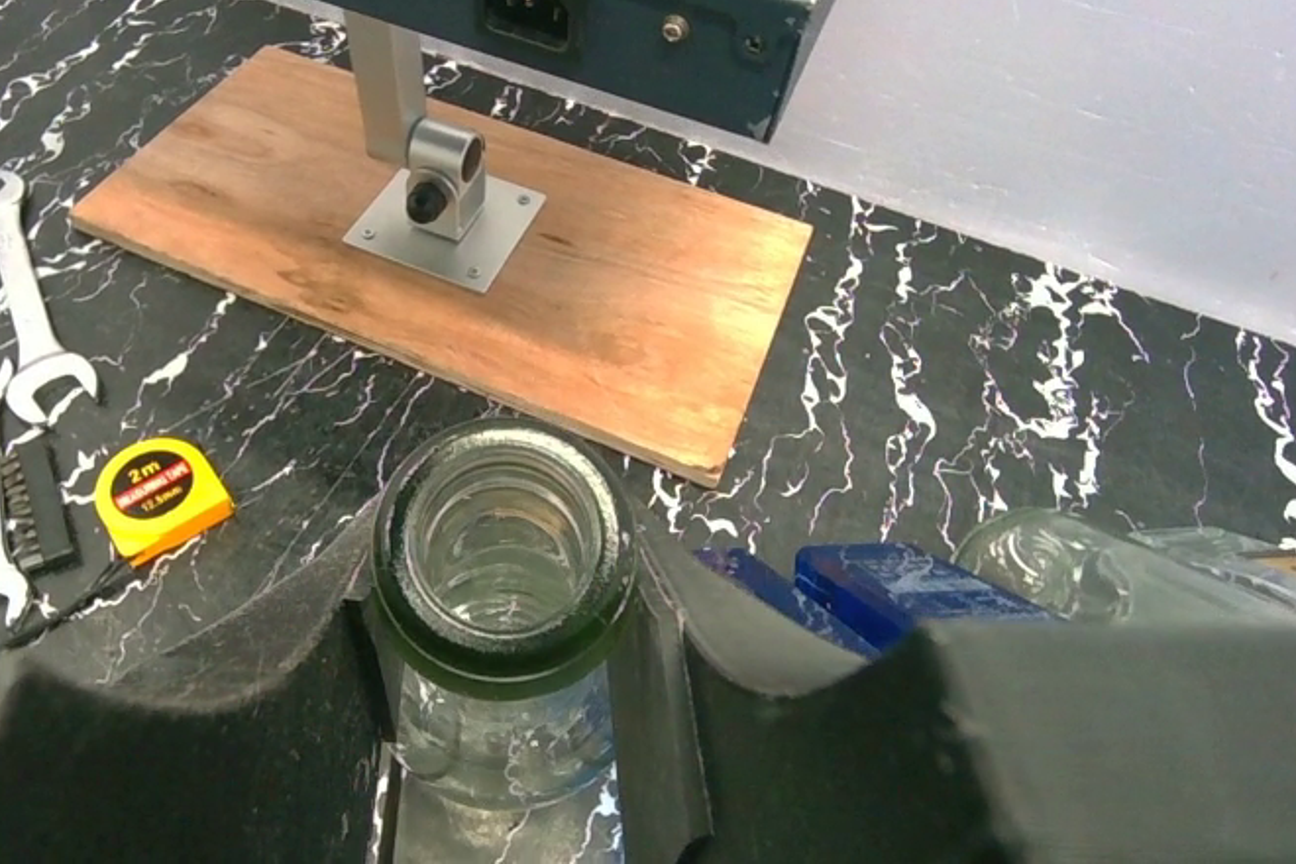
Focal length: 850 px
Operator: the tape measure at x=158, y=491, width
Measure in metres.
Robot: 0.056 m
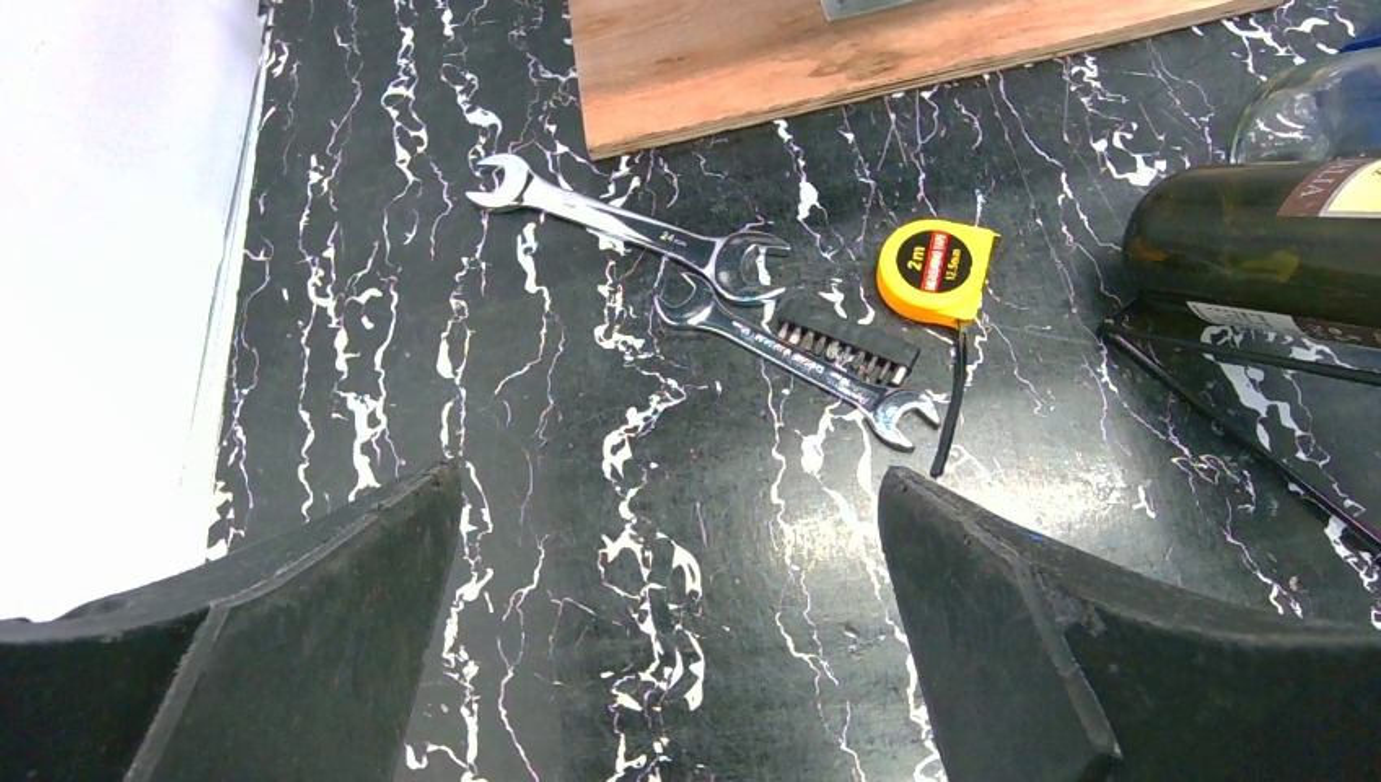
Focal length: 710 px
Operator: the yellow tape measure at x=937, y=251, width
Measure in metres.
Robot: 0.054 m
